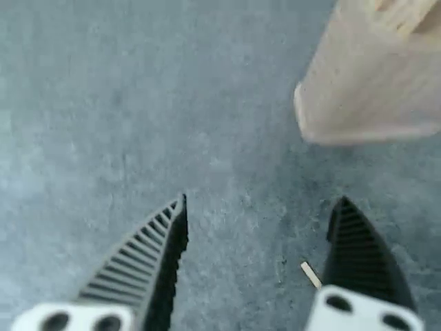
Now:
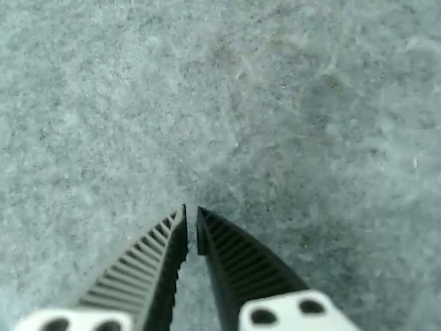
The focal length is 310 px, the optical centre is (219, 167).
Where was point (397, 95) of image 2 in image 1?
hidden
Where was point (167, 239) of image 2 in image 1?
on the gripper
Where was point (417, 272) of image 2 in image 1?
out of view
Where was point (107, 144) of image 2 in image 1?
[205, 257]
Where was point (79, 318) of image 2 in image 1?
on the gripper
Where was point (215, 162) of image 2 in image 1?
[263, 288]
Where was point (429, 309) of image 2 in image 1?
out of view
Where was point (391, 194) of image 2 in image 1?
out of view
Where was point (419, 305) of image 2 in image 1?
out of view
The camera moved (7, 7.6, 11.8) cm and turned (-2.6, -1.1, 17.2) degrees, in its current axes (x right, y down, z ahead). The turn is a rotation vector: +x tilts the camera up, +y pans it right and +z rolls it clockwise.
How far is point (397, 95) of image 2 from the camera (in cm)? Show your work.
In image 1: hidden, so can't triangulate
Depth by eye: about 14.4 cm
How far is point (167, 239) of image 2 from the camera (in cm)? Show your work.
In image 1: it moves with the camera, so can't triangulate
Depth by eye: about 10.5 cm
